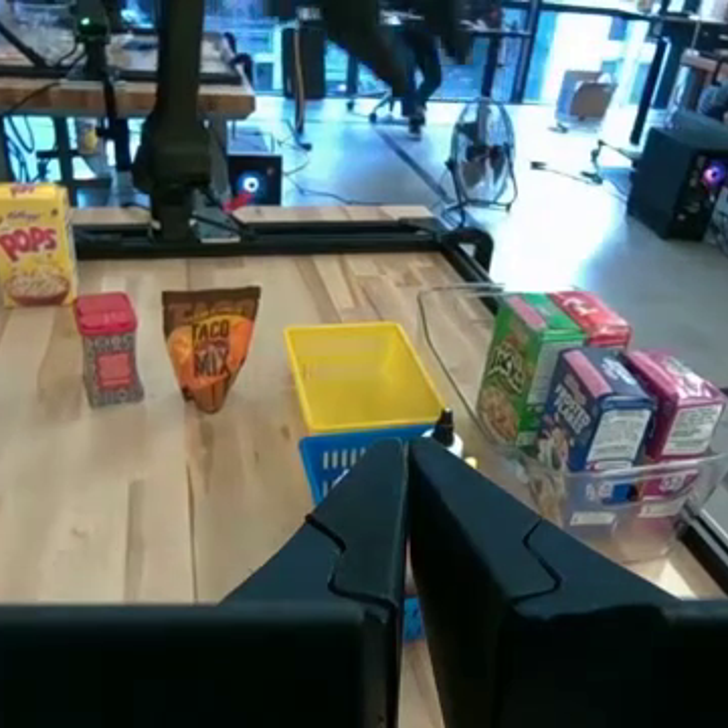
The yellow basket at (362, 381) is offset from the taco mix packet at (209, 316), in the camera's directions, by 128 mm to the right, 55 mm down and 86 mm forward.
In this photo, the way the green carton at (536, 332) must go, left or right, to reach the taco mix packet at (209, 316) is left.
